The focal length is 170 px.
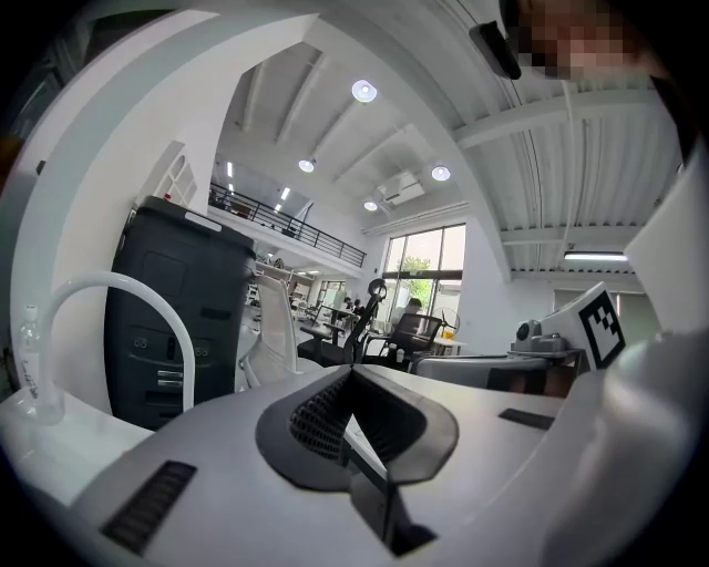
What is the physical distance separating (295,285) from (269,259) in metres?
1.370

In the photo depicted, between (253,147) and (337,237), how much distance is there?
174.22 inches

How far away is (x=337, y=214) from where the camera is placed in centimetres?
649.5

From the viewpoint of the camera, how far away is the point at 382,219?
6694 millimetres

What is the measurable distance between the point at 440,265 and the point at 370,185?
3.788 meters

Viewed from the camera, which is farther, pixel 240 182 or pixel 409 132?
pixel 240 182

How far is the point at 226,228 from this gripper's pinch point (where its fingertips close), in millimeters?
611

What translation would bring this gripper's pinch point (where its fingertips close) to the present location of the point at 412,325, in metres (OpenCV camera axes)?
(0.639, 0.381, 1.585)

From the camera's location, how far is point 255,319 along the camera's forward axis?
3377 mm

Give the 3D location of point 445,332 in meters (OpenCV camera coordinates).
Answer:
(2.246, 1.161, 3.609)

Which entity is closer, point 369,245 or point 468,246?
point 468,246

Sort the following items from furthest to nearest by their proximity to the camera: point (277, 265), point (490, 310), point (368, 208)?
point (368, 208) → point (277, 265) → point (490, 310)

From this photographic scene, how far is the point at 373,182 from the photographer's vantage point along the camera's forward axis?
5.462m

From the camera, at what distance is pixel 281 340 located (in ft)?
1.895

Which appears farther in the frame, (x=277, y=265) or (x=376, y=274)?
(x=376, y=274)

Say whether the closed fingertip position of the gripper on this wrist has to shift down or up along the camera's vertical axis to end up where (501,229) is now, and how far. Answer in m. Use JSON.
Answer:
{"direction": "up", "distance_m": 0.940}

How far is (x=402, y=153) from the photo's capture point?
13.674ft

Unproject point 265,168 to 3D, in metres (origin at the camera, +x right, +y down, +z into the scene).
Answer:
(-2.866, -3.840, 4.538)

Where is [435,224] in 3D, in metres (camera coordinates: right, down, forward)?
(2.950, -2.115, 5.328)

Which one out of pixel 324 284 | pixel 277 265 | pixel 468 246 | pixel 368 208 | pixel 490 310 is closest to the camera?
pixel 490 310

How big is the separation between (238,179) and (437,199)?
6.677 meters

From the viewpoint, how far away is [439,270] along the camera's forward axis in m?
4.996

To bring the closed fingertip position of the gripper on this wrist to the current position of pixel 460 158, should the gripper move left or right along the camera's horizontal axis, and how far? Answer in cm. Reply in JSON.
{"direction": "right", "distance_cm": 95.0}

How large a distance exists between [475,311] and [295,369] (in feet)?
14.558

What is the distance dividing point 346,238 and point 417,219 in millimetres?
2900

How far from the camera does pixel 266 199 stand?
5207 millimetres

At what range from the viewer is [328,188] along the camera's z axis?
5.842m
